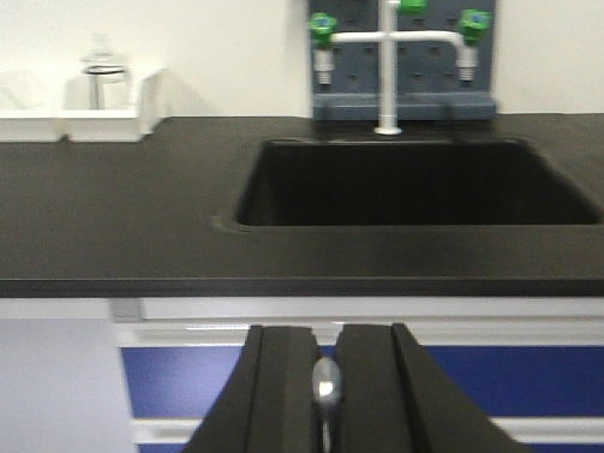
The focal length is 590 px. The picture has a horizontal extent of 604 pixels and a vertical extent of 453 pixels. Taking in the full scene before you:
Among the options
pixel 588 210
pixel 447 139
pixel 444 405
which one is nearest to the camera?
pixel 444 405

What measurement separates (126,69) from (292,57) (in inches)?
13.65

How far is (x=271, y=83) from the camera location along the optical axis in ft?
4.319

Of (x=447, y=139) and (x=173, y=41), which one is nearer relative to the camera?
(x=447, y=139)

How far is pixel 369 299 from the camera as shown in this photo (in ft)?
2.199

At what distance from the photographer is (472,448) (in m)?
0.081

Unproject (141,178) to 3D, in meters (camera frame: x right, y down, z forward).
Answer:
(-0.260, -0.078, 0.974)

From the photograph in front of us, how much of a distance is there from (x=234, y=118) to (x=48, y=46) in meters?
0.428

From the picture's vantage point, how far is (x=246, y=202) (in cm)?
89.6

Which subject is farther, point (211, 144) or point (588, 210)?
point (211, 144)

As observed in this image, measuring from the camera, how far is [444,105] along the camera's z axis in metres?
1.216

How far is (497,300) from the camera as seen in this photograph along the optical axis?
66.3 cm

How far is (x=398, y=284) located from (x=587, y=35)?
2.906 feet

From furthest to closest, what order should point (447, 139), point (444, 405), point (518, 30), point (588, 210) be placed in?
1. point (518, 30)
2. point (447, 139)
3. point (588, 210)
4. point (444, 405)

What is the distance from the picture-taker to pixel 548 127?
1.175 m

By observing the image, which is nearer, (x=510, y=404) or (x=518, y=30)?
(x=510, y=404)

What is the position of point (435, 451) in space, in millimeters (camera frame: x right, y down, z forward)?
(18, 30, 80)

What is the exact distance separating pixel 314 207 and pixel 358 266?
50.1 centimetres

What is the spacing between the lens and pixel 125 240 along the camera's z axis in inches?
30.15

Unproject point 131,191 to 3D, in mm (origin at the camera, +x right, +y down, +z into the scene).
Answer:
(-260, -53, 919)

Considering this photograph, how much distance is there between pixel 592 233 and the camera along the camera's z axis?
732 millimetres

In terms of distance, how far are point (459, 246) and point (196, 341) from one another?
1.103ft

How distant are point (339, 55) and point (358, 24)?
0.074 metres
